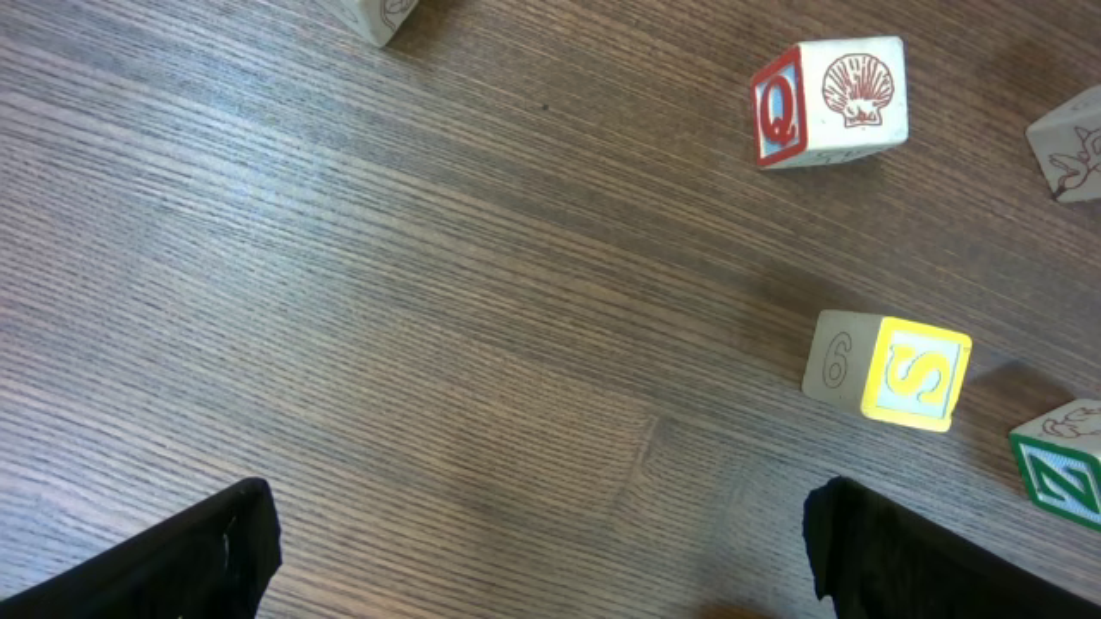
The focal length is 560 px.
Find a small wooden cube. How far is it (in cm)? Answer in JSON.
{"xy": [888, 361], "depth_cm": 15.7}
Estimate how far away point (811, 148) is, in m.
0.153
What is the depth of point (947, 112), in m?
0.188
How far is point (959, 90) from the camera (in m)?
0.188
